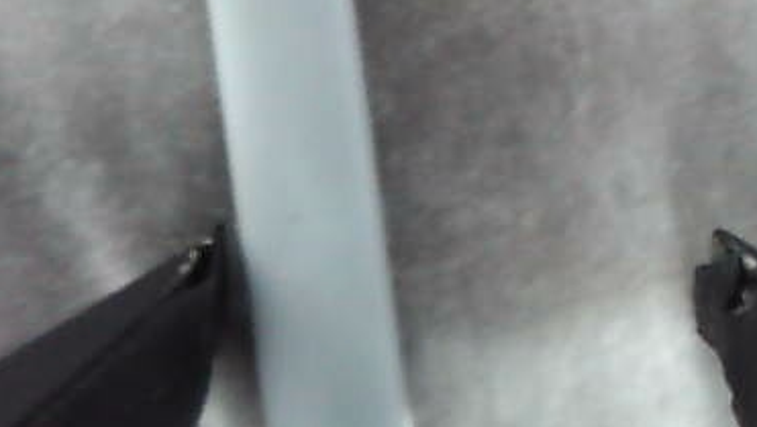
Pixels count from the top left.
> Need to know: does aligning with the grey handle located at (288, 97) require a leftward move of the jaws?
yes
